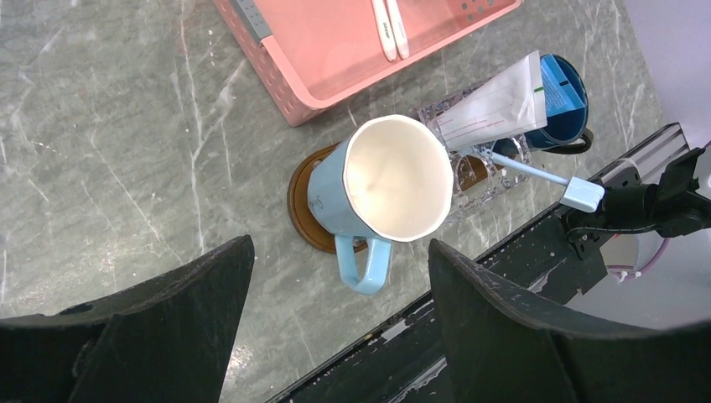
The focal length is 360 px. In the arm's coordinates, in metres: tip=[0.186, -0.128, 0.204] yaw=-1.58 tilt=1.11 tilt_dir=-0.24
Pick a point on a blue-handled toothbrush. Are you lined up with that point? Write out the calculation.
Blue-handled toothbrush: at (537, 172)
Spot straight below the gripper: (255, 255)
Gap right in the image ≈ 0.213 m
Gap up in the image ≈ 0.073 m
Image right, in the arm's axes = (cos(yaw), sin(yaw)) = (cos(-1.58), sin(-1.58)) = (-0.009, -1.000)
Image up, in the arm's axes = (-sin(yaw), cos(yaw)) = (1.000, -0.009)
Move = gap right × image right + gap up × image up = 0.213 × (-0.009, -1.000) + 0.073 × (1.000, -0.009) = (0.071, -0.214) m
Target = tip + move = (0.186, -0.128) + (0.071, -0.214) = (0.257, -0.342) m
Distance to move = √(0.071² + (-0.214)²) = 0.225 m
Lined up (within 0.02 m)? 0.225 ≥ 0.02, so no
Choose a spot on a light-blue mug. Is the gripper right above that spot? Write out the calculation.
Light-blue mug: at (394, 180)
Spot straight below the gripper: (255, 255)
Gap right in the image ≈ 0.089 m
Gap up in the image ≈ 0.060 m
Image right, in the arm's axes = (cos(yaw), sin(yaw)) = (cos(-1.58), sin(-1.58)) = (-0.009, -1.000)
Image up, in the arm's axes = (-sin(yaw), cos(yaw)) = (1.000, -0.009)
Move = gap right × image right + gap up × image up = 0.089 × (-0.009, -1.000) + 0.060 × (1.000, -0.009) = (0.059, -0.090) m
Target = tip + move = (0.186, -0.128) + (0.059, -0.090) = (0.245, -0.218) m
Distance to move = √(0.059² + (-0.090)²) = 0.108 m
Lined up (within 0.02 m)? 0.108 ≥ 0.02, so no
